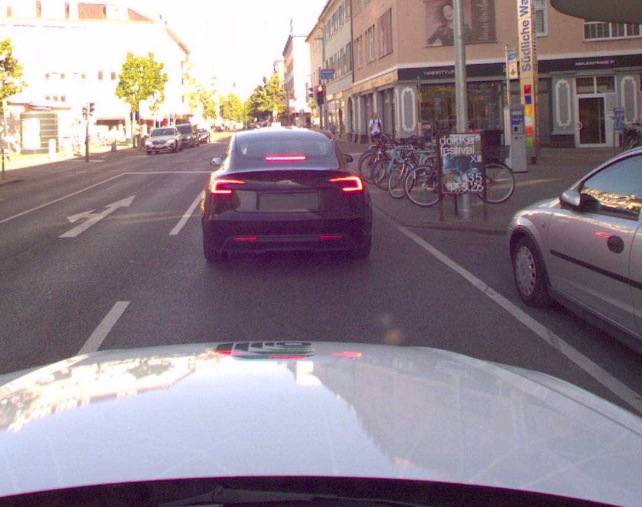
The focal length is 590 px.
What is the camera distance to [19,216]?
10152mm

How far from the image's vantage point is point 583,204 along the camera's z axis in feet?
14.1

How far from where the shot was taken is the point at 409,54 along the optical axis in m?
26.4

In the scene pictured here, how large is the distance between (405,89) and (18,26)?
6527 cm

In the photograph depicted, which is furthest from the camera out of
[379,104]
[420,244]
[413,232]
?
[379,104]

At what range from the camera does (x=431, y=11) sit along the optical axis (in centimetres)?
2574

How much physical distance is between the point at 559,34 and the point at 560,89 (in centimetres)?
236

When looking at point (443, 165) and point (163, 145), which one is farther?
point (163, 145)

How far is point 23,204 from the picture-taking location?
11.9m

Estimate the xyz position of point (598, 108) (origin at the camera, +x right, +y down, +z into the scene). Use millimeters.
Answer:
(12327, -6582, 27263)

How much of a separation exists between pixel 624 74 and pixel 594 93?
1281mm

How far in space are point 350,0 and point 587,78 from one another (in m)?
17.2

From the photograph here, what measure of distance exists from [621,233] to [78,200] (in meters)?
10.9

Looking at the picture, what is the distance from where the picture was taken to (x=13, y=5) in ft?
229

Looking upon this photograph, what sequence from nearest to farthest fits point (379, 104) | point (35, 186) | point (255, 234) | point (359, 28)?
point (255, 234), point (35, 186), point (379, 104), point (359, 28)

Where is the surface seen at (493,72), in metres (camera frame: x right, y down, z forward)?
(7.46, -7.87, 25.70)

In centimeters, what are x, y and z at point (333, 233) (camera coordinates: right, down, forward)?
(10, -22, 598)

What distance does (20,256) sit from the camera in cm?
680

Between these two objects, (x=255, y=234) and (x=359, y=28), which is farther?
(x=359, y=28)

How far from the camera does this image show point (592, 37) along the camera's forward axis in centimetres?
2463

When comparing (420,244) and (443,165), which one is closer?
(420,244)

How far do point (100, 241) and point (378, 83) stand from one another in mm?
25512

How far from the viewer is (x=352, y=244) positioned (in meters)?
6.19
